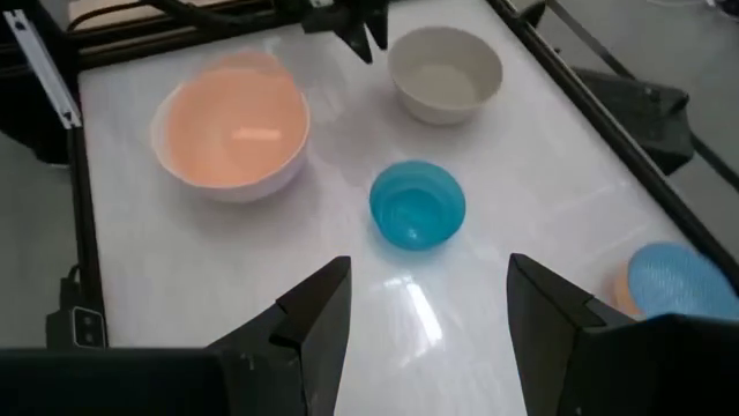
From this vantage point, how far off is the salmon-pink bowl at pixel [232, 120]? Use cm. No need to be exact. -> approx. 50 cm
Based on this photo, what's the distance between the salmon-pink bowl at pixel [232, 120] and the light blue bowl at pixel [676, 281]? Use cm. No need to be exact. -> approx. 59 cm
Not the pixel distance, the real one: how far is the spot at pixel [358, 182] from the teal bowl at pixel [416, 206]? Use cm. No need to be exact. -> approx. 9 cm
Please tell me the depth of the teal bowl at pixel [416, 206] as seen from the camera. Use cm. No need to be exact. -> approx. 52 cm
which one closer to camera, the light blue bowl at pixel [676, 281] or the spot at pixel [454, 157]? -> the light blue bowl at pixel [676, 281]
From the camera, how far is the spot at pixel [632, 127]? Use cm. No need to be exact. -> approx. 97 cm
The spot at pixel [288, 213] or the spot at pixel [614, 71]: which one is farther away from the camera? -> the spot at pixel [614, 71]
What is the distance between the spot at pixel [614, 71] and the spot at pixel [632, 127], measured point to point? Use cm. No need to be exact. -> approx. 121 cm
